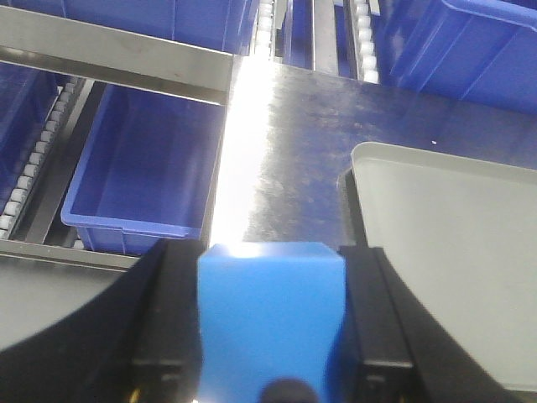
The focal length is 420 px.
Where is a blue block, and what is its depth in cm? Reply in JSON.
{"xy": [271, 298], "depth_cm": 9.3}
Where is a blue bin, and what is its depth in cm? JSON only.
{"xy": [138, 189], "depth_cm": 100.9}
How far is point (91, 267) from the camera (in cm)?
98.6
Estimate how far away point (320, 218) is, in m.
0.380
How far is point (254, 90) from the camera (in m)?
0.483
